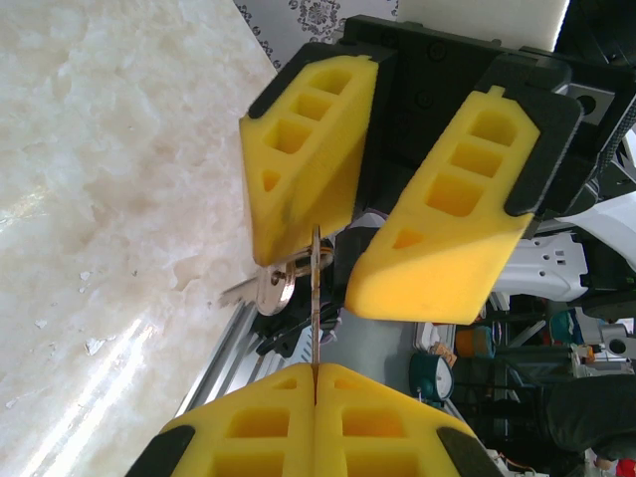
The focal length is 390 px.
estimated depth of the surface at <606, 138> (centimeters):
11.8
